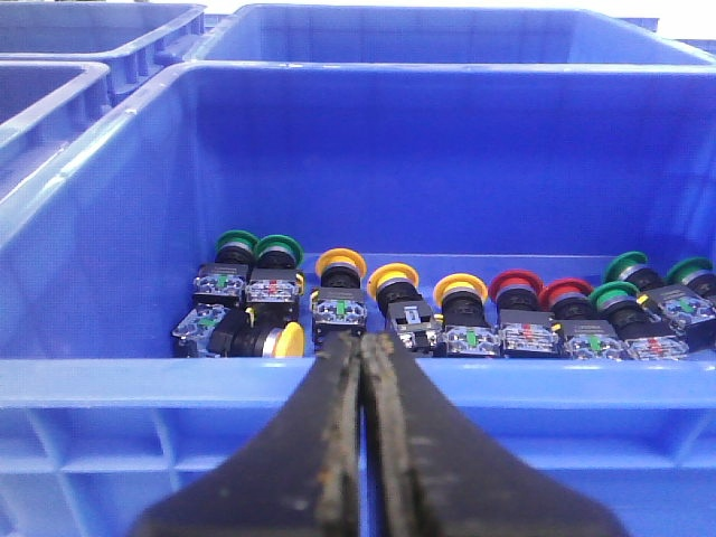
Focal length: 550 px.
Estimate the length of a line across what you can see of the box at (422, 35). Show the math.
True size ≈ 41.3 cm
Edges: (212, 32), (665, 39)
Size in pixels = √((665 − 212)² + (39 − 32)²) = 453 px
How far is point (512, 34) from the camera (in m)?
0.671
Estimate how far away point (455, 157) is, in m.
0.424
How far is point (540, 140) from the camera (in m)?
0.420
